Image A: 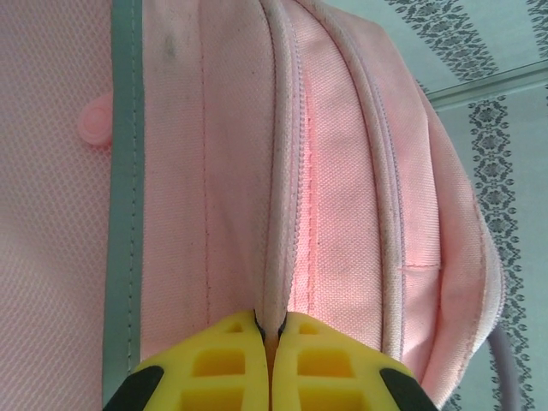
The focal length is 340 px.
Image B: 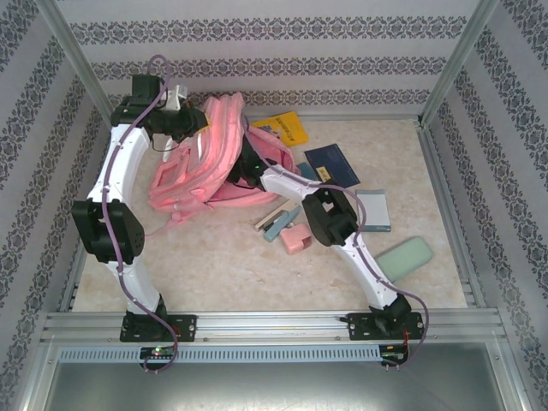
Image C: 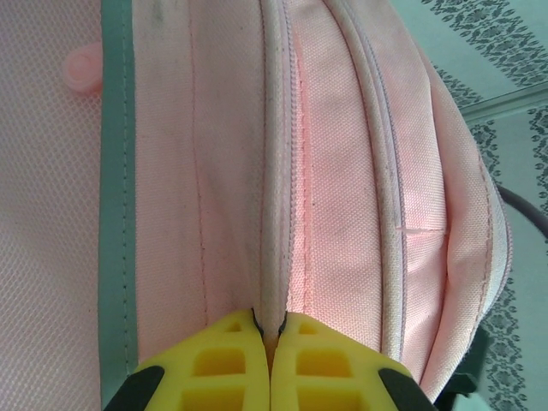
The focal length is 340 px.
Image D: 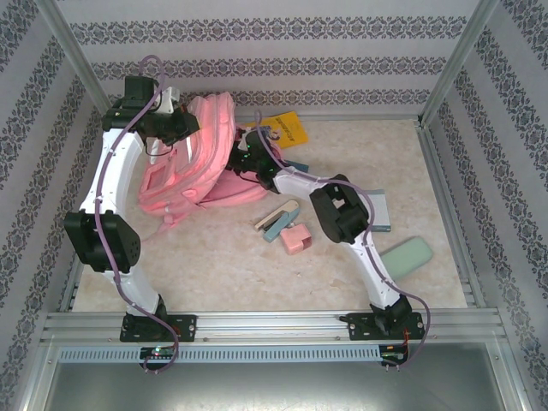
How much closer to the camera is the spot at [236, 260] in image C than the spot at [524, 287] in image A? 578 mm.
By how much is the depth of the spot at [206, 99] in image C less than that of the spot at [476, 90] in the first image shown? 615 mm.
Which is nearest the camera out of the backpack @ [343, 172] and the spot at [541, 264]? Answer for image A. The backpack @ [343, 172].
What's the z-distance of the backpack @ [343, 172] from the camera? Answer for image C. Around 111 mm.
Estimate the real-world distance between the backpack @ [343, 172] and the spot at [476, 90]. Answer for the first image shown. Around 767 mm.
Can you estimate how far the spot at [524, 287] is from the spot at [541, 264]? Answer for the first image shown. Around 55 mm.
